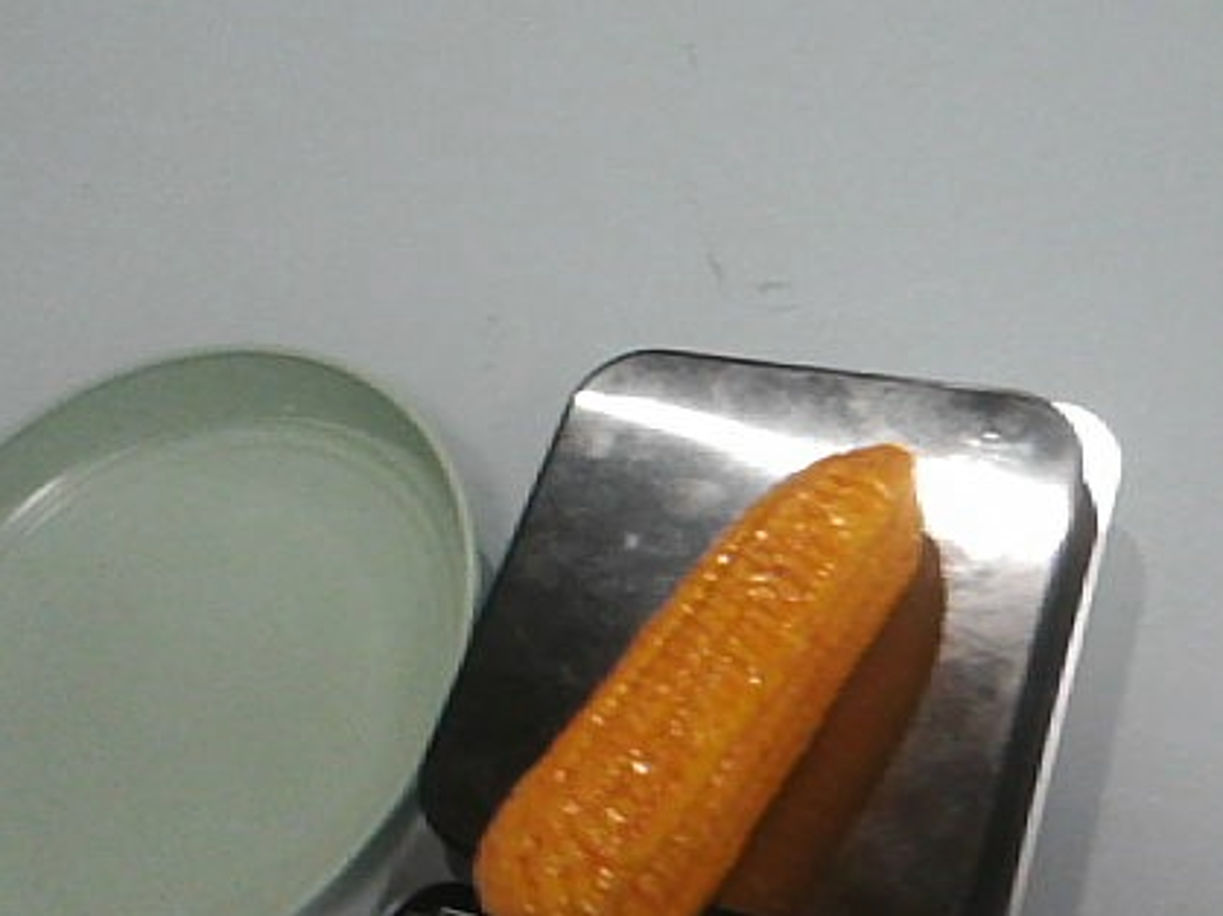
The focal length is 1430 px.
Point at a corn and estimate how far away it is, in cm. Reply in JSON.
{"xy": [611, 841], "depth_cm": 27.5}
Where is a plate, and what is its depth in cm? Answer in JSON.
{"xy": [159, 651], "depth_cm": 40.9}
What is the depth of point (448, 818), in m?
0.33
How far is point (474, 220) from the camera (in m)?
0.47
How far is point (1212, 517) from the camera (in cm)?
36.0
